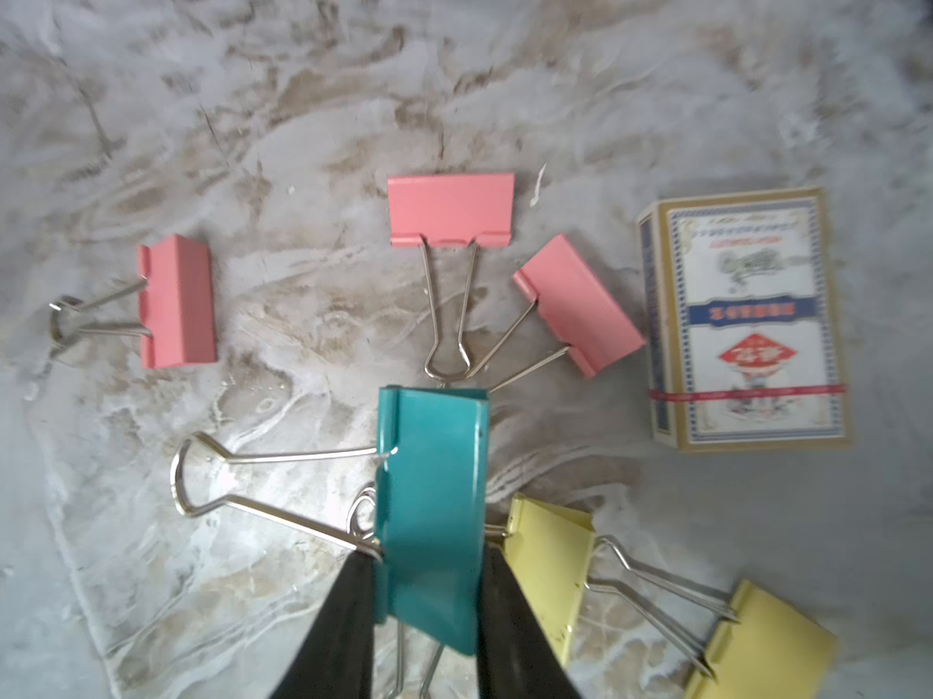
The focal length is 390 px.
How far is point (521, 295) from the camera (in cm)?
16.8
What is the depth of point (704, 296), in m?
0.144
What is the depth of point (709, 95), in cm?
16.6
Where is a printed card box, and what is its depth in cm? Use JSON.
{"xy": [747, 380], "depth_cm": 14.2}
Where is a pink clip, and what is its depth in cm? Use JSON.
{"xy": [588, 321], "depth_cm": 15.3}
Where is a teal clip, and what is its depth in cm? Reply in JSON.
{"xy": [432, 440], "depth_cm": 8.5}
